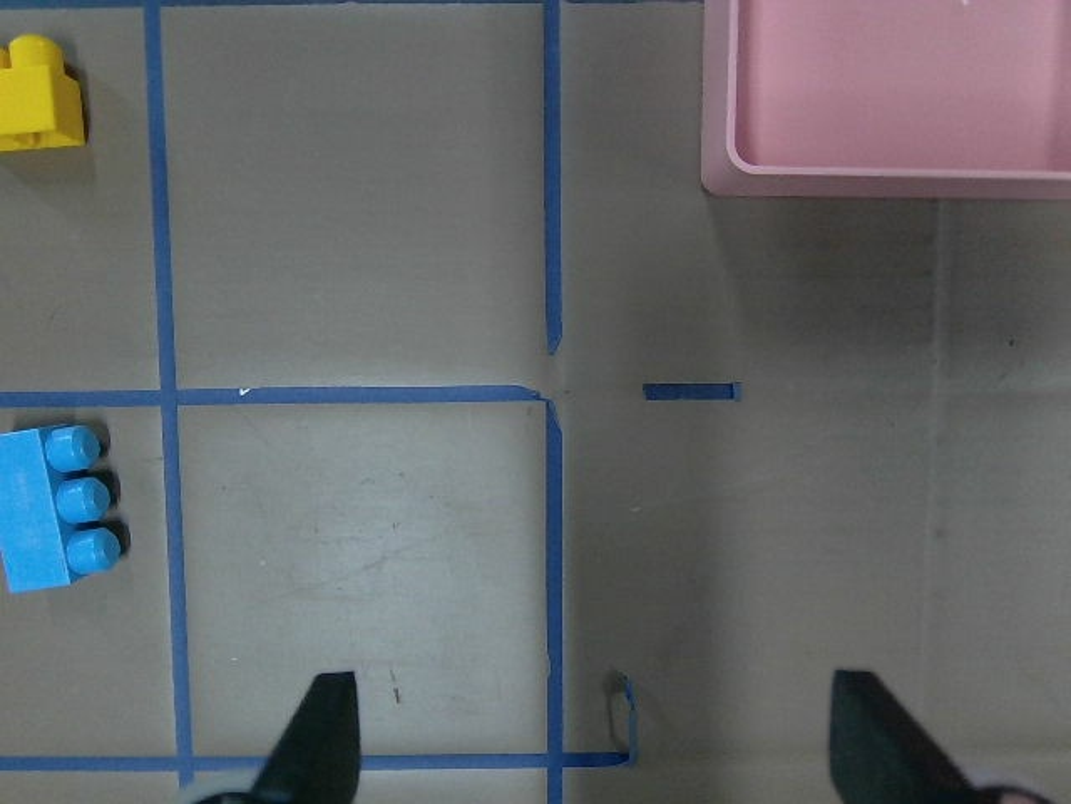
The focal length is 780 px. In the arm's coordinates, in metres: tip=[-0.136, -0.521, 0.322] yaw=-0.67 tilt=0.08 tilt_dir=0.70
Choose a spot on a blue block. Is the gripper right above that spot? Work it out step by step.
Blue block: pixel (54, 540)
Spot straight below the gripper: (556, 477)
Offset right in the image ~ -0.299 m
Offset up in the image ~ -0.025 m
Image right, in the arm's axes = (cos(yaw), sin(yaw)) = (cos(-0.67), sin(-0.67)) = (0.784, -0.621)
Image up, in the arm's axes = (-sin(yaw), cos(yaw)) = (0.621, 0.784)
Move = offset right * image right + offset up * image up = -0.299 * (0.784, -0.621) + (-0.025) * (0.621, 0.784) = (-0.250, 0.166) m
New position = tip + move = (-0.136, -0.521) + (-0.250, 0.166) = (-0.386, -0.355) m
Length of the move = sqrt((-0.250)**2 + 0.166**2) = 0.300 m
Lined up (within 0.02 m)? 0.300 >= 0.02, so no
